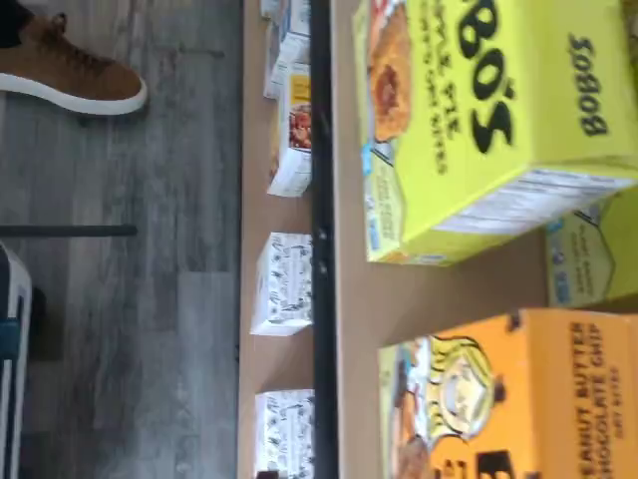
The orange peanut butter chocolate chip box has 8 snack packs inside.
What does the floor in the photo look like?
grey wood planks
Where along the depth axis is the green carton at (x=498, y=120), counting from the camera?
Close to 21.2 centimetres.
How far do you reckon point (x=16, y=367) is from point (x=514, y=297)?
About 57.3 centimetres, straight-line.
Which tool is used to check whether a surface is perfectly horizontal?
a spirit level
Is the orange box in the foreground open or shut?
shut
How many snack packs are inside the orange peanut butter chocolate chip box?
8 snack packs
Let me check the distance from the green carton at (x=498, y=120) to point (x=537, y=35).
Just about 3.0 centimetres.
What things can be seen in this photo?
snack boxes, shelves, small white boxes, a brown shoe
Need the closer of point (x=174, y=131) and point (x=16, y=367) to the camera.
point (x=16, y=367)
